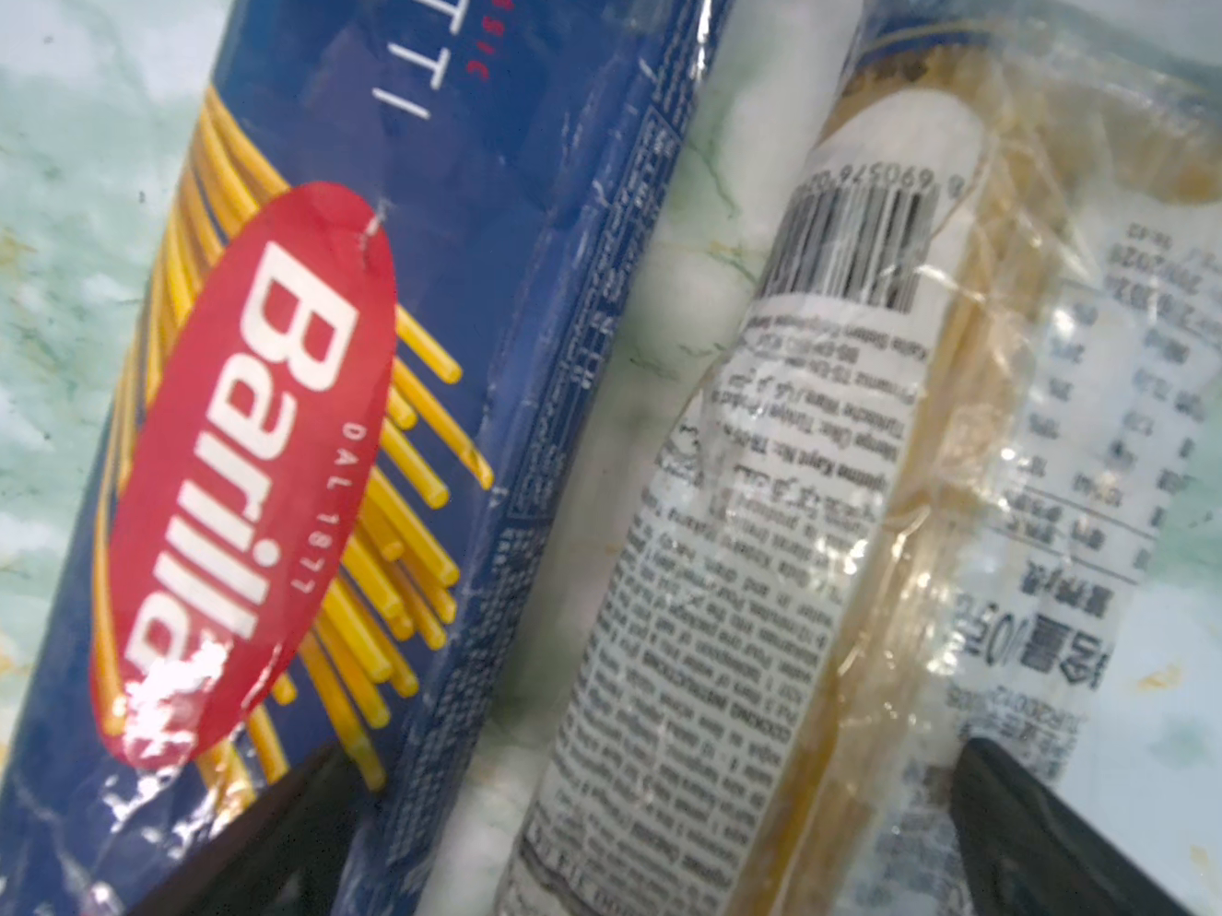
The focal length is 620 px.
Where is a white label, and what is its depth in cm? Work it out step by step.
Location: (768, 494)
Edge pixels: (638, 514), (850, 592)
Size in pixels = √((850 - 638)² + (592 - 514)²) = 226 px
Actual size ≈ 3.3 cm
Depth = focal length × actual size / size in pixels = 620 × 3.3 / 226 = 9.1 cm
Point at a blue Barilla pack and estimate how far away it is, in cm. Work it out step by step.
Location: (448, 106)
Edge pixels: (125, 366), (556, 498)
Size in pixels = √((556 - 125)² + (498 - 366)²) = 451 px
Actual size ≈ 6.9 cm
Depth = focal length × actual size / size in pixels = 620 × 6.9 / 451 = 9.5 cm
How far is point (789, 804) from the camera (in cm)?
8.9
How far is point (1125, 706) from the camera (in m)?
0.118
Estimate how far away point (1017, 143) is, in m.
0.090
